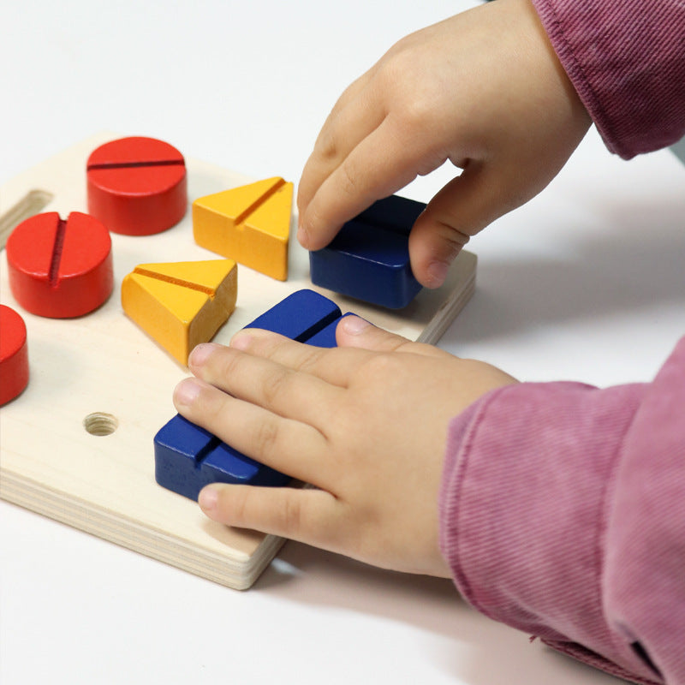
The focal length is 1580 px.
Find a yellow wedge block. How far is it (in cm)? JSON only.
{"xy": [181, 301], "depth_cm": 53.2}
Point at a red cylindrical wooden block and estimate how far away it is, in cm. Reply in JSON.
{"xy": [60, 265], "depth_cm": 54.3}
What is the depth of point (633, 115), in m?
0.532
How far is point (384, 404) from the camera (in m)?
0.465
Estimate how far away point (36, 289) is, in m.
0.542
